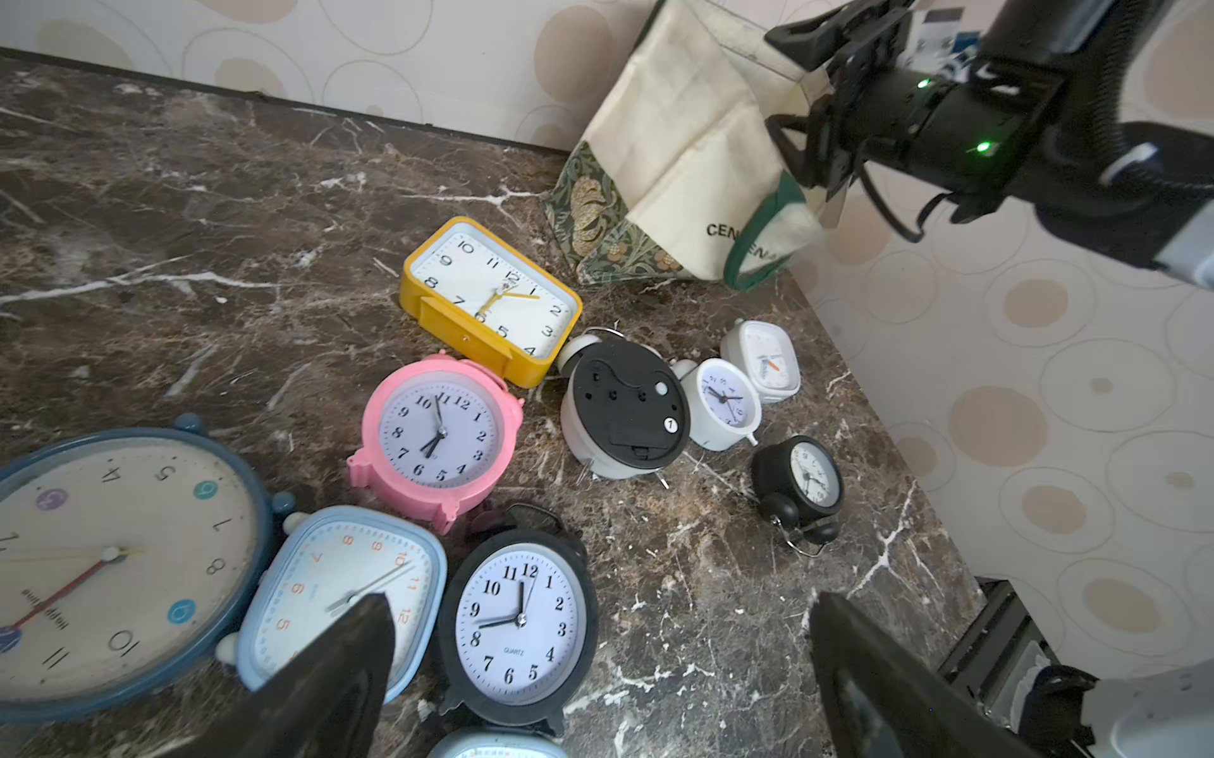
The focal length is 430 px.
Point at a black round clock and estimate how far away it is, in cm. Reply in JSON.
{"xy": [516, 630], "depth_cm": 27.6}
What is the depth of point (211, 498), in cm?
23.6
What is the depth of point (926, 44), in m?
0.333
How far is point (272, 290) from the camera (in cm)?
33.3
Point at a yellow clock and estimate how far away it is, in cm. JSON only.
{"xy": [478, 295], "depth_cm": 38.2}
